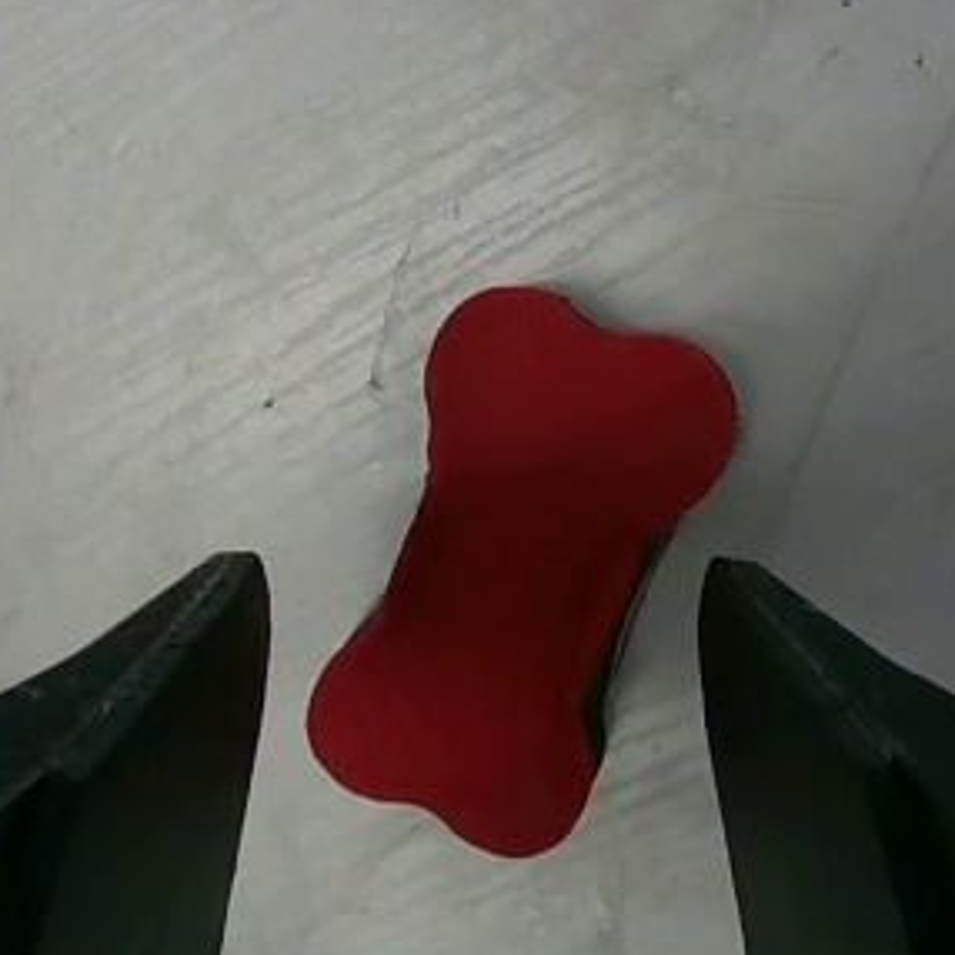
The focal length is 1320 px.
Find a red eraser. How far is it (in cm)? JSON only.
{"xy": [582, 432], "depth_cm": 16.3}
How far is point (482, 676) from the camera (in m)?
0.165
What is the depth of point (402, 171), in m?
0.183
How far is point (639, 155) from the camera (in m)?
0.175
